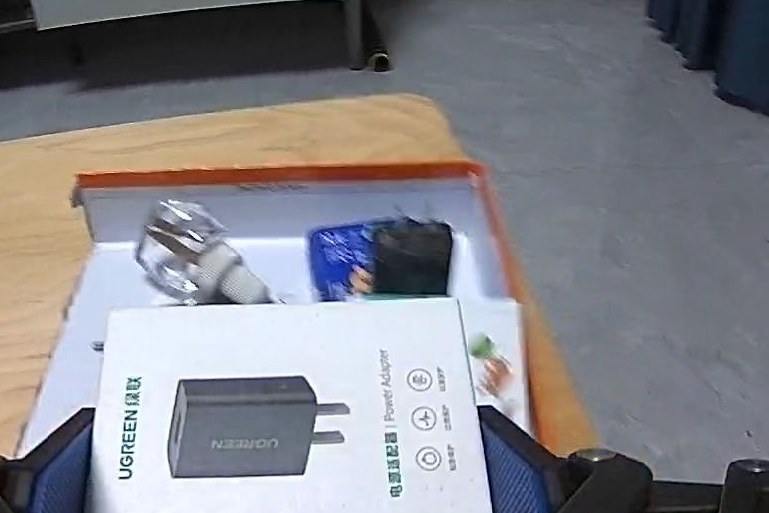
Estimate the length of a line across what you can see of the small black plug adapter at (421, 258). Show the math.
Real size: about 3.3 cm
Endpoints: (372, 256), (451, 260)
Apparent size = sqrt((451 - 372)^2 + (260 - 256)^2) = 79 px
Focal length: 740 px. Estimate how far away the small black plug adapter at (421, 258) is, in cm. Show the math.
Distance = focal length * real size / apparent size = 740 * 3.3 / 79 = 30.9 cm
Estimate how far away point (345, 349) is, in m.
0.133
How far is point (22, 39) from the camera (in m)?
1.682
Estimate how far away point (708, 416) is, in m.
0.744
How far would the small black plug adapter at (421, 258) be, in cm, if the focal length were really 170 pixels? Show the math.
Distance = focal length * real size / apparent size = 170 * 3.3 / 79 = 7.1 cm
